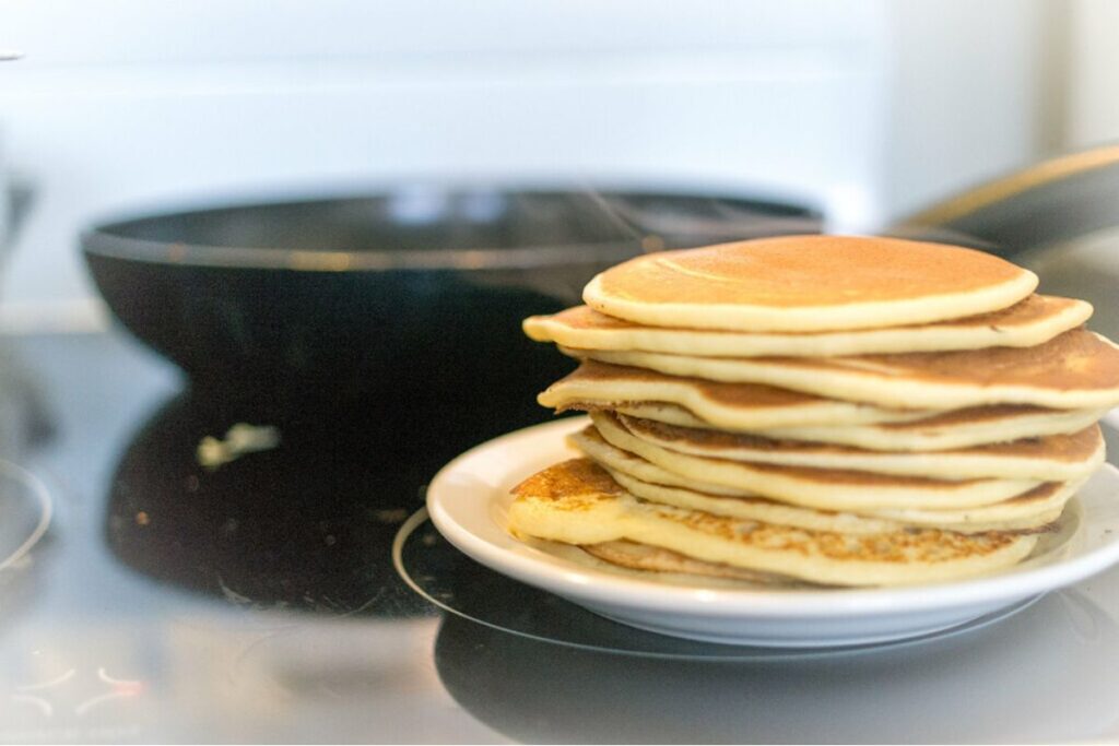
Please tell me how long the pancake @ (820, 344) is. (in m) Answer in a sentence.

The estimate for the length of the pancake @ (820, 344) is 0.143 m.

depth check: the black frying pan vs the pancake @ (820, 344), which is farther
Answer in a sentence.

Of the black frying pan and the pancake @ (820, 344), the one with the larger depth is the black frying pan.

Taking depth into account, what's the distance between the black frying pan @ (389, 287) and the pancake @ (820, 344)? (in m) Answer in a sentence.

As the crow flies, the black frying pan @ (389, 287) to the pancake @ (820, 344) is 0.240 m.

